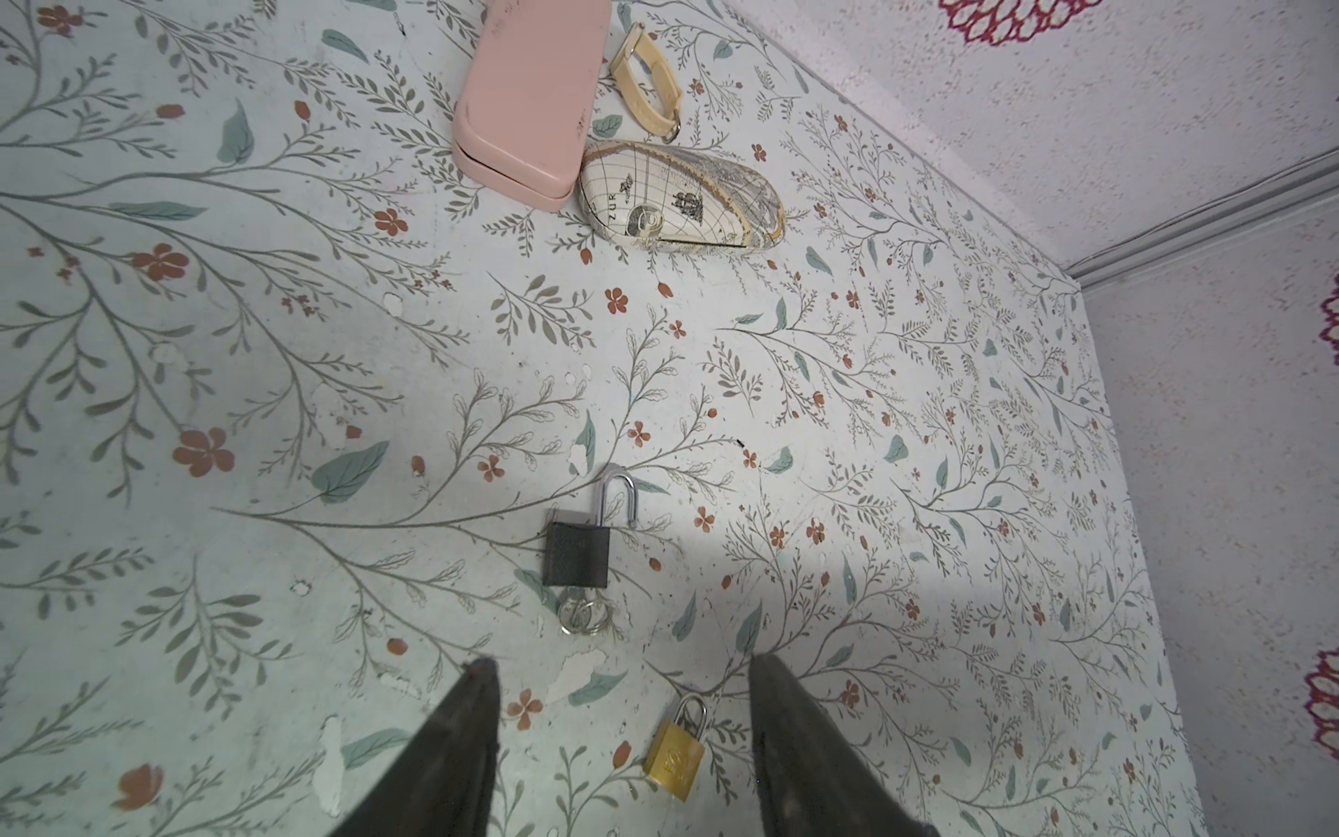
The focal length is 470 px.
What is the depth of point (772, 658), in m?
0.09
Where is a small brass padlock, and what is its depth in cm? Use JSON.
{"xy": [671, 762], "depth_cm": 22.6}
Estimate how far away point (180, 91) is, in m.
0.21
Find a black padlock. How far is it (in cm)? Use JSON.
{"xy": [574, 542], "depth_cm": 22.9}
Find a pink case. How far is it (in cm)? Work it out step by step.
Pixel: (527, 97)
Edge pixels: (465, 82), (591, 108)
Span in pixels = sqrt((591 - 465)^2 + (108 - 82)^2) = 129 px
Real span ≈ 7.1 cm
Distance = focal length * real span / span in pixels = 470 * 7.1 / 129 = 25.9 cm
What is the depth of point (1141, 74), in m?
0.49
